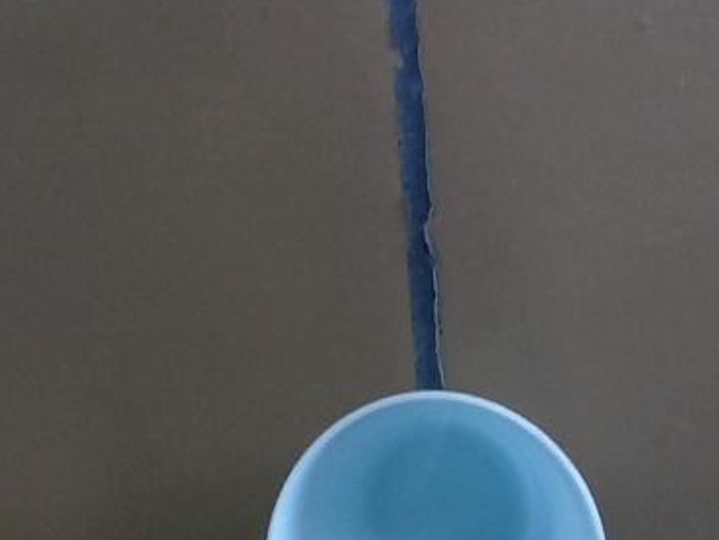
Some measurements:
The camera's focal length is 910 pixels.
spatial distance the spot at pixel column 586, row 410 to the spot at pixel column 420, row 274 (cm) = 6.8
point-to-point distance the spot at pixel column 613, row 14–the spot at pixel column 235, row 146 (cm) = 13.5
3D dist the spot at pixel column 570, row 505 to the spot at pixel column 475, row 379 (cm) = 7.0
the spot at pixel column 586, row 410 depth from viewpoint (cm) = 28.7
